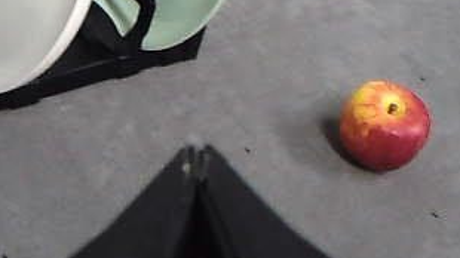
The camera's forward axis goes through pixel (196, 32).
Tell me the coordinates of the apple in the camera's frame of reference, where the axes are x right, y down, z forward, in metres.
(0.155, 0.072, 0.555)
